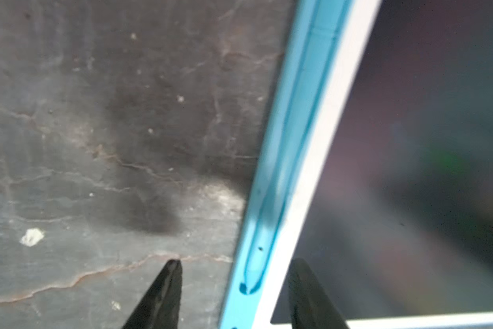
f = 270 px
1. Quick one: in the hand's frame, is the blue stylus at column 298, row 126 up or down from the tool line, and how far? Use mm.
up: 45 mm
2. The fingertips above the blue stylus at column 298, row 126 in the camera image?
no
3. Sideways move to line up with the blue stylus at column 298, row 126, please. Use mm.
right: 24 mm
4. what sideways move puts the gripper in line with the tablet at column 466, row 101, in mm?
right: 90 mm
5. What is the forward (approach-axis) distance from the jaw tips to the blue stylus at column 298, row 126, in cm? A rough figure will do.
~2 cm
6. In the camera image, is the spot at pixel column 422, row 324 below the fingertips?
yes
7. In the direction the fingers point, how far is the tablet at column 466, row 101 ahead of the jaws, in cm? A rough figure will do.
~3 cm
